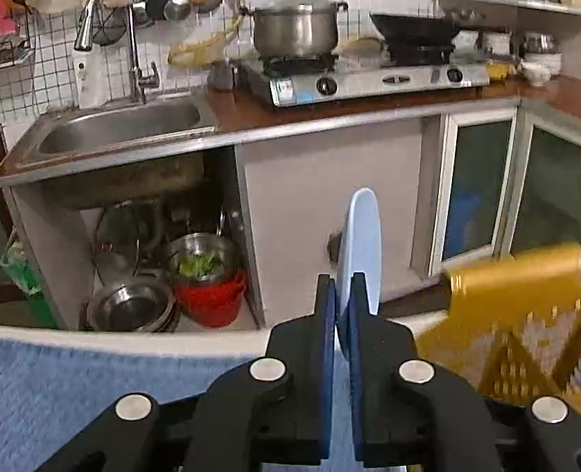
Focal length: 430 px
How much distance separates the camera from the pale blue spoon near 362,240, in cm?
12.7 cm

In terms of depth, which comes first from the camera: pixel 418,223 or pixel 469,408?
pixel 469,408

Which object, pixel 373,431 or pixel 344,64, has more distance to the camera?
pixel 344,64

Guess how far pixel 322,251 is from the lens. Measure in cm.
127.0 cm

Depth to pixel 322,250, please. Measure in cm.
127.0 cm

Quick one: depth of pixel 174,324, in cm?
121.3 cm

